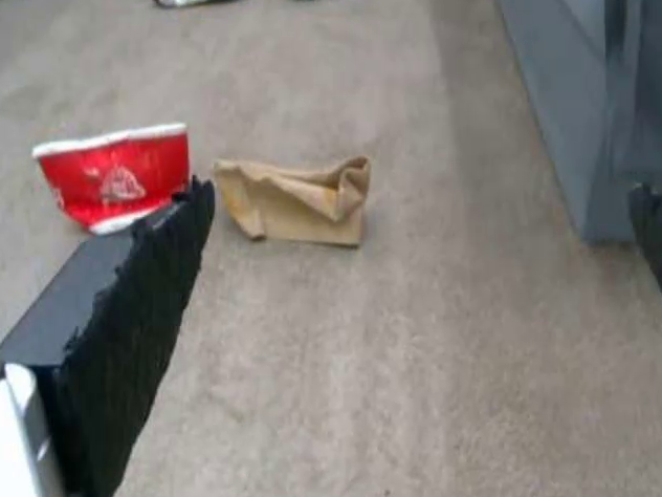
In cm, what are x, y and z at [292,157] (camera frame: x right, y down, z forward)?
(-5.2, -9.6, 72.3)

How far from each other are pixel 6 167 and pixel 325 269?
48.3cm

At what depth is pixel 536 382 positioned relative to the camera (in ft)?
1.54

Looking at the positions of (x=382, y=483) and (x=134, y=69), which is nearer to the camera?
(x=382, y=483)

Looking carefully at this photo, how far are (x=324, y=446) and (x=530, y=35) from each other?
56.3 centimetres

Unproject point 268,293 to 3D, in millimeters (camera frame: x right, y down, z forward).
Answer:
(-66, 36, 566)

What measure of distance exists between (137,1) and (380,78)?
1.984 ft

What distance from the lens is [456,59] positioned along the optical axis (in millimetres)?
884

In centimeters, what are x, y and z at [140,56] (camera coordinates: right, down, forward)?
(-34.6, -26.6, 95.7)

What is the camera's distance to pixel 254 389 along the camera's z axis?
0.49 m

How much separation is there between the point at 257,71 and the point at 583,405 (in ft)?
2.17

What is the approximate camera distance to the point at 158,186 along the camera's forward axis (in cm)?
64.3

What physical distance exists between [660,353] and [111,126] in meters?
0.76

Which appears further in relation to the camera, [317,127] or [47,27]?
[47,27]

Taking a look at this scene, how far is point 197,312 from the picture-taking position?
0.56 meters

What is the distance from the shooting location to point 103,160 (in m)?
0.62

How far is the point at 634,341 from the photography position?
0.49 m

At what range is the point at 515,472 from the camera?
42.0cm

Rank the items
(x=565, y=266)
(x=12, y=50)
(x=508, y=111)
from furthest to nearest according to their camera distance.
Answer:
1. (x=12, y=50)
2. (x=508, y=111)
3. (x=565, y=266)

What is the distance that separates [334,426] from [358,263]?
0.16 meters

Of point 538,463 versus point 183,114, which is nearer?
point 538,463

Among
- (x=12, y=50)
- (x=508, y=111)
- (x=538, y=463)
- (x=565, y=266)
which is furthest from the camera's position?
(x=12, y=50)

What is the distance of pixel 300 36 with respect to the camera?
3.211ft
